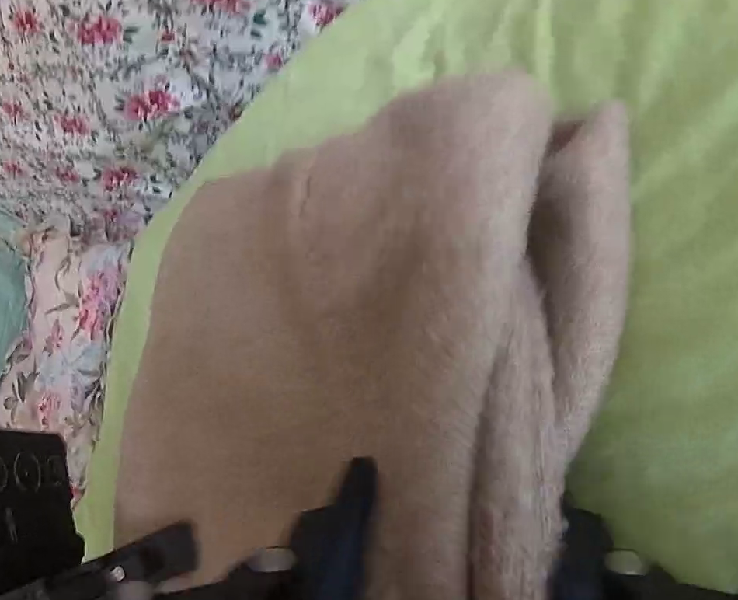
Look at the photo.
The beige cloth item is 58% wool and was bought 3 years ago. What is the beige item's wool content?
The beige item is 58% wool.
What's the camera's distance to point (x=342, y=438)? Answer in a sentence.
Relative to the camera, point (x=342, y=438) sits at a depth of 12.6 centimeters.
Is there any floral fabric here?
Yes, at the upper left.
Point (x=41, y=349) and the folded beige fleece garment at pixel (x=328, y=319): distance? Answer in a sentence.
In the real scene, point (x=41, y=349) and the folded beige fleece garment at pixel (x=328, y=319) are separated by 67.3 centimeters, point to point.
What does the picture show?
A folded beige, fuzzy cloth item lies on a light green sheet, with floral fabric at the left and black gripper parts along the bottom edge.
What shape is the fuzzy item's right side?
Rounded, overlapping folds
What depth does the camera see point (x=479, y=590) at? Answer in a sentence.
The z-distance from the camera to point (x=479, y=590) is 7.7 centimeters.
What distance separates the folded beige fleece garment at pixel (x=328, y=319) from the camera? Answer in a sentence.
From where the picture was taken, the folded beige fleece garment at pixel (x=328, y=319) is about 14.3 centimeters away.
